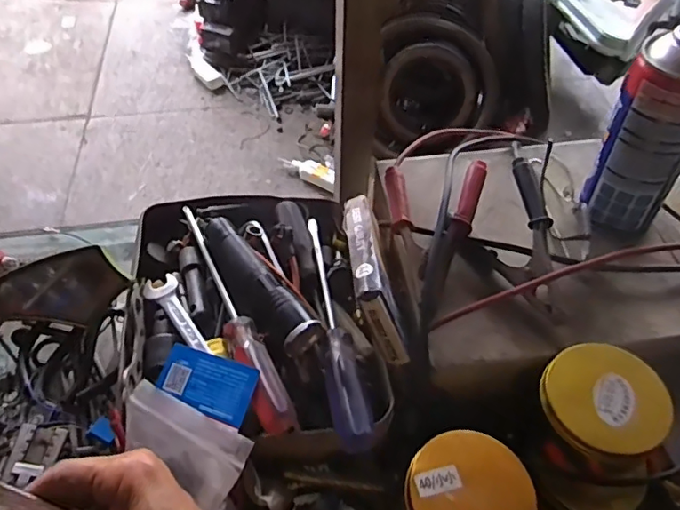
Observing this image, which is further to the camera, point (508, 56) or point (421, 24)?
point (508, 56)

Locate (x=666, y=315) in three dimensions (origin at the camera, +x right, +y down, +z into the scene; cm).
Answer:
(25.8, 4.8, 43.2)

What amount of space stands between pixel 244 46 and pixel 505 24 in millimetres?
1193

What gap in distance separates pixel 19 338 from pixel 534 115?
2.354m

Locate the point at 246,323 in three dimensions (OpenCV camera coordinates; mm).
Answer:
(-72, 53, 422)

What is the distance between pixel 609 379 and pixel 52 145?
2.336 meters

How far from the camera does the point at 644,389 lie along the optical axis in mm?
379

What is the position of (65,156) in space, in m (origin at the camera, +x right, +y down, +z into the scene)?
(-1.090, -0.390, 2.175)

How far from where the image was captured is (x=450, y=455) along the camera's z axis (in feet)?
1.234

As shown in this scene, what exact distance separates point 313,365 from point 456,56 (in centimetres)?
196.9

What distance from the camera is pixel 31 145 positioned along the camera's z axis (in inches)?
87.31

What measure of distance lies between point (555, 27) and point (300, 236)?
100.50 inches

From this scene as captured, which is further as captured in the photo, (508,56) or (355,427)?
(508,56)

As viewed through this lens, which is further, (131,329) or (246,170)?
(246,170)

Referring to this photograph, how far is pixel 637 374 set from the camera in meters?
0.387

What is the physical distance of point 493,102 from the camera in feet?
7.532

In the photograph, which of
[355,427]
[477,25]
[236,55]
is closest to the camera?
[355,427]

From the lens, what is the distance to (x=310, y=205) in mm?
544

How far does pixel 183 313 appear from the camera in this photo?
1.491ft

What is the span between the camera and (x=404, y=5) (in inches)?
93.30

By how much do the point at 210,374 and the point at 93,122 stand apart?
2198 mm

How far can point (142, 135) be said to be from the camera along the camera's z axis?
2.267 meters

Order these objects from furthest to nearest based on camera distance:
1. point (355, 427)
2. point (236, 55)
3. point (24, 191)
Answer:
point (236, 55), point (24, 191), point (355, 427)
